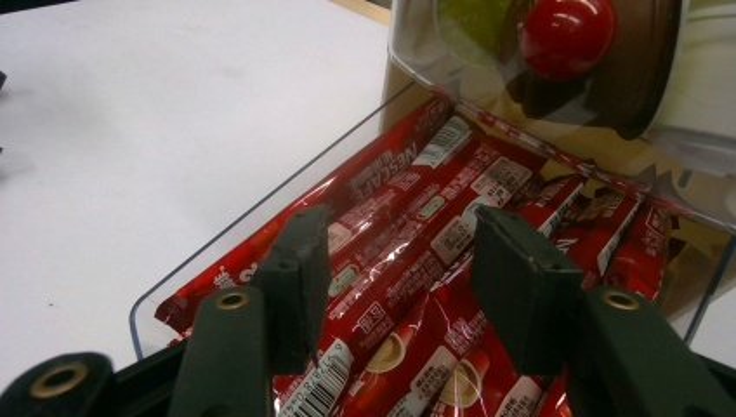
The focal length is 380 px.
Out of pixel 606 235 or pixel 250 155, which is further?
pixel 250 155

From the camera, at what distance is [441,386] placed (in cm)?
10.8

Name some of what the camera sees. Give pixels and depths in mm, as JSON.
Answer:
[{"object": "red knob", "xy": [566, 30], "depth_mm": 72}, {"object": "sachets", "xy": [417, 216], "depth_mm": 140}]

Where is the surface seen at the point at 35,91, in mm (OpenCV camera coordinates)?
(-248, -87, 280)

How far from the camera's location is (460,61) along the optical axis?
4.71 inches

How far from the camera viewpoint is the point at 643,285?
0.371 ft

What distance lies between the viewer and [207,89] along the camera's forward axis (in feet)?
0.978

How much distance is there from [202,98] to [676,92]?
290 millimetres

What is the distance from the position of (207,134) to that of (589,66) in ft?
0.794

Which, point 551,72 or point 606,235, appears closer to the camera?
point 551,72

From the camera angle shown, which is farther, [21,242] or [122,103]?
[122,103]

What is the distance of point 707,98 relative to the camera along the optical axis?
81mm

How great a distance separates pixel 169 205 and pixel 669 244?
0.768 ft

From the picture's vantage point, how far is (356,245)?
5.32 inches

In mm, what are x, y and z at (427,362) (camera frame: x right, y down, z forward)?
(18, 45, 110)

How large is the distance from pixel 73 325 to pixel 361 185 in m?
0.143

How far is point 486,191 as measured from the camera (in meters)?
0.144

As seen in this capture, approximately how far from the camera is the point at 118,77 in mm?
300
